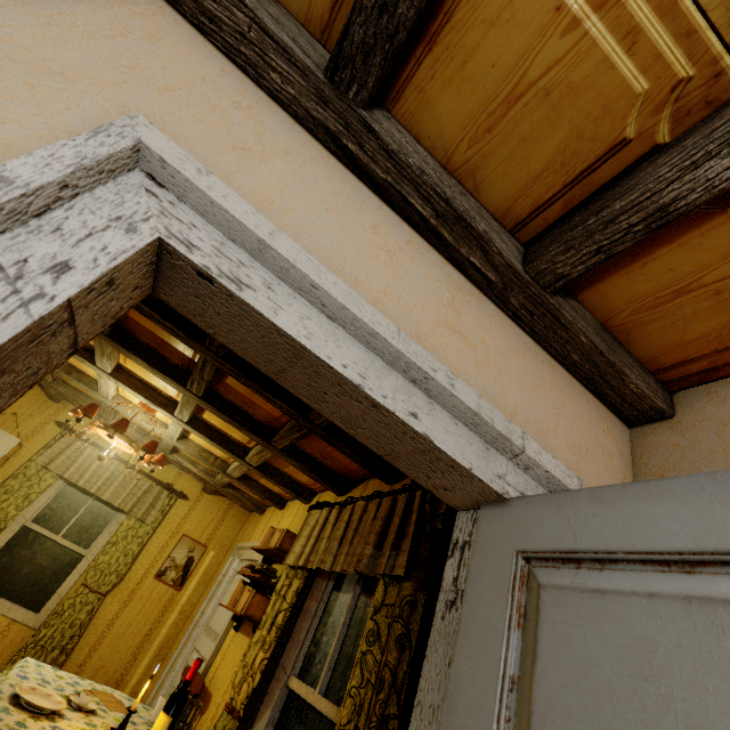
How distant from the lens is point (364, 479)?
337cm

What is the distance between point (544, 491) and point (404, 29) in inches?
51.8

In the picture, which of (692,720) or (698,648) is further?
(698,648)

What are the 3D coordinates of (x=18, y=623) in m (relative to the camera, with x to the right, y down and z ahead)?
(-4.12, 3.07, 4.34)

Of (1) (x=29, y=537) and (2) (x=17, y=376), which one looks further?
(1) (x=29, y=537)

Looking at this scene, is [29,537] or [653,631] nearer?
[653,631]

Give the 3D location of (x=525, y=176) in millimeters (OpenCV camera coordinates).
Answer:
(504, -593, 1147)

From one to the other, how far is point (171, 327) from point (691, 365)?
9.02 feet

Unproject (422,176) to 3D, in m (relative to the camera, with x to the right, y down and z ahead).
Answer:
(0.18, -0.59, 1.14)

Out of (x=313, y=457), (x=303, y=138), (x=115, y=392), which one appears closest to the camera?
(x=303, y=138)

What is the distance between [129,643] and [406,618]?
5.14 m

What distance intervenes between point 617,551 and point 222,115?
1.40m

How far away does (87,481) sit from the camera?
5.04m

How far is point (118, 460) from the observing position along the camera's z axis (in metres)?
5.46

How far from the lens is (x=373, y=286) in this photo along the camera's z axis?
1060mm

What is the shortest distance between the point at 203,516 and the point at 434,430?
19.5 feet

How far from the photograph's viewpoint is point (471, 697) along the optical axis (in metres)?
0.75

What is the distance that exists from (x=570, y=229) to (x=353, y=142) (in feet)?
2.39

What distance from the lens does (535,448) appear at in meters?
1.07

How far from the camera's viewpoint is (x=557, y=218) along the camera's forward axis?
47.2 inches

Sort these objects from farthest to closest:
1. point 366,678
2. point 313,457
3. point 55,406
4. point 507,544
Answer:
point 55,406 > point 313,457 > point 366,678 > point 507,544

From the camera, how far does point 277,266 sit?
868 mm

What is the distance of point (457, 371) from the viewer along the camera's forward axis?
3.65ft
